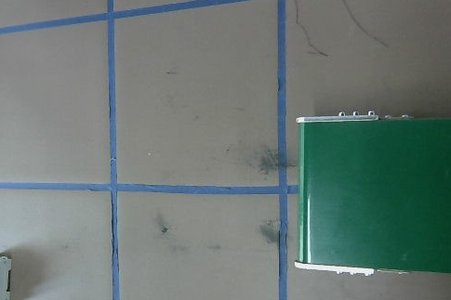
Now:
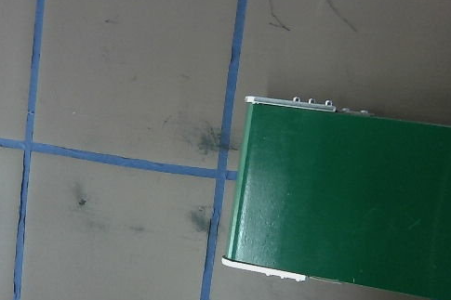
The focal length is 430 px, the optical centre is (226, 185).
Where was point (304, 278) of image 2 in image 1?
[372, 271]
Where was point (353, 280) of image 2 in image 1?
[420, 268]
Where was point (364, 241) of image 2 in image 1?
[423, 232]
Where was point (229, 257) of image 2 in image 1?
[300, 260]
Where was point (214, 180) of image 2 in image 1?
[277, 196]
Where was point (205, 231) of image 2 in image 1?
[275, 242]
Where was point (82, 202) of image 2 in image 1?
[164, 229]
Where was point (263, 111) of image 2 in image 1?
[314, 129]
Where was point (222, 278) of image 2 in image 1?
[296, 282]
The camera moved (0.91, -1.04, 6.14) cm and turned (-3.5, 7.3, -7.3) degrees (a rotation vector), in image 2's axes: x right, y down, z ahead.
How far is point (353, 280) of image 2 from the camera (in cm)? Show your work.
Match in image 1: (420, 268)
Lens distortion: small
With the camera's turn undone = (420, 268) rotated by (3.5, -7.3, 7.3) degrees = (346, 257)
Shift in y = 257 - 280 = -23 px
Pixels from centre = 257 - 185 = 72 px
Depth = (focal length · move down - pixels from centre · move ahead) / shift = (430 · (-1.04) - 72 · 6.14) / (-23) = (-447.2 - 442.08) / (-23) = -889.28 / (-23) = 38.7 cm
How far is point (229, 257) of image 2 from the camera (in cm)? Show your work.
Match in image 1: (300, 260)
Lens distortion: small
With the camera's turn undone = (300, 260) rotated by (3.5, -7.3, 7.3) degrees = (236, 238)
Shift in y = 238 - 257 = -19 px
Pixels from centre = 238 - 185 = 53 px
Depth = (focal length · move down - pixels from centre · move ahead) / shift = (430 · (-1.04) - 53 · 6.14) / (-19) = (-447.2 - 325.42) / (-19) = -772.62 / (-19) = 40.7 cm
